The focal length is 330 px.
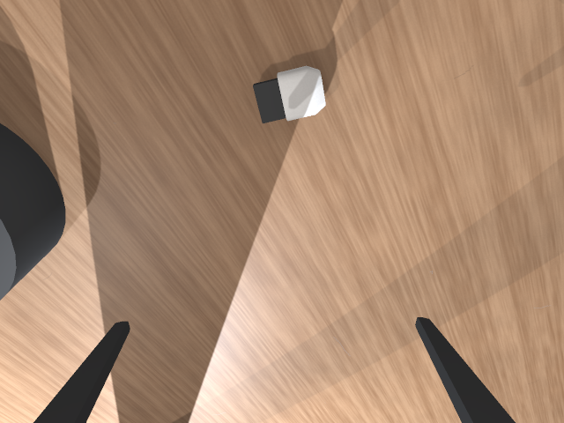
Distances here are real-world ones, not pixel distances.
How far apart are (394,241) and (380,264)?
21mm

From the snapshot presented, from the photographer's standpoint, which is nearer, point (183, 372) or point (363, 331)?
point (363, 331)

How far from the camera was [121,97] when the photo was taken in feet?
0.603

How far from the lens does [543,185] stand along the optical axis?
0.703 feet

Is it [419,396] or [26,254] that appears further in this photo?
[419,396]

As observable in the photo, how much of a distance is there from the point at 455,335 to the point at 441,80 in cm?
21.0

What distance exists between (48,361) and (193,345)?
12.8cm

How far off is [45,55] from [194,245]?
136 mm

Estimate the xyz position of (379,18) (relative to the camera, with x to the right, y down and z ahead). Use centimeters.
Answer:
(4.9, -9.7, 16.8)

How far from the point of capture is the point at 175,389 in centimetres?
30.8

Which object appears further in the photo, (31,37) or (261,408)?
(261,408)

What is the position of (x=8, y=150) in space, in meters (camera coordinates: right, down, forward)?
(-0.150, -0.034, 0.182)

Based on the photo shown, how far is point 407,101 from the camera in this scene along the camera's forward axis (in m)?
0.188

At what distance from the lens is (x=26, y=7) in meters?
0.163

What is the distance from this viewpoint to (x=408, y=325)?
27.4cm

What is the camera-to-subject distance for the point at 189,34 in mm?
170

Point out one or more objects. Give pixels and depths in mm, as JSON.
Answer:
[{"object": "plug", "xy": [290, 94], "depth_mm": 171}]

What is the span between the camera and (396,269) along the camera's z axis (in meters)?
0.245
